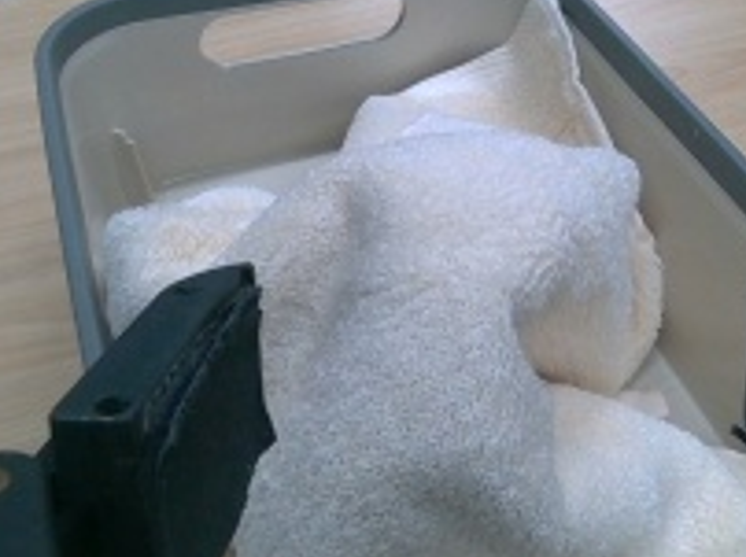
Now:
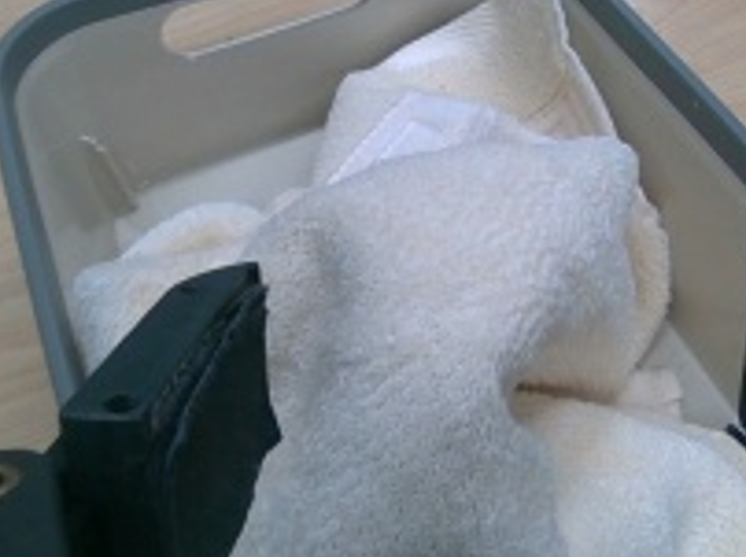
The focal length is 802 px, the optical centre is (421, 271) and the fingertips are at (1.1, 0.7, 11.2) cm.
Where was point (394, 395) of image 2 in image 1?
[412, 318]
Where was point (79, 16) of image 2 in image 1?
[127, 13]
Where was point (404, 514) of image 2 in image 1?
[411, 432]
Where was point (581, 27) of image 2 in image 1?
[592, 66]
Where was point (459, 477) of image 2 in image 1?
[467, 397]
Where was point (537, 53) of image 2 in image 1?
[548, 90]
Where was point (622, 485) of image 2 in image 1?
[614, 451]
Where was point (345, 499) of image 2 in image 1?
[355, 417]
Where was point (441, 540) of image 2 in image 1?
[444, 459]
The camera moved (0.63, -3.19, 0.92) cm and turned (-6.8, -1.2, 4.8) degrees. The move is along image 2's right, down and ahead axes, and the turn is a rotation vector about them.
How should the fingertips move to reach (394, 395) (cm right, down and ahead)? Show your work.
In image 1: (412, 318)
Lens distortion: small
Without the rotation = (412, 318) rotated by (6.8, 1.2, -4.8) degrees = (429, 223)
Shift in y = 223 - 395 = -172 px
Pixels from centre = 223 - 271 = -48 px
Depth = (focal length * move down - pixels from centre * move ahead) / shift = (802 * (-3.19) - (-48) * 0.92) / (-172) = (-2558.38 - (-44.16)) / (-172) = -2514.22 / (-172) = 14.6 cm
Right of the camera = (x - centre x) * depth / focal length = (394 - 421) * 14.6 / 802 = -0.5 cm
Down from the camera = (y - centre y) * depth / focal length = (395 - 271) * 14.6 / 802 = 2.3 cm
Offset = (right, down, depth) - fingertips = (-0.5, 2.3, 14.6) - (1.1, 0.7, 11.2) = (-1.6, 1.6, 3.4) cm
Between the fingers? no
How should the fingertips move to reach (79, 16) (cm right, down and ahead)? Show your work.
In image 1: (127, 13)
Lens distortion: small
Without the rotation = (127, 13) rotated by (6.8, 1.2, -4.8) degrees = (108, -68)
Shift in y = -68 - 16 = -84 px
Pixels from centre = -68 - 271 = -339 px
Depth = (focal length * move down - pixels from centre * move ahead) / shift = (802 * (-3.19) - (-339) * 0.92) / (-84) = (-2558.38 - (-311.88)) / (-84) = -2246.5 / (-84) = 26.7 cm
Right of the camera = (x - centre x) * depth / focal length = (79 - 421) * 26.7 / 802 = -11.4 cm
Down from the camera = (y - centre y) * depth / focal length = (16 - 271) * 26.7 / 802 = -8.5 cm
Offset = (right, down, depth) - fingertips = (-11.4, -8.5, 26.7) - (1.1, 0.7, 11.2) = (-12.5, -9.2, 15.5) cm
Between the fingers? no
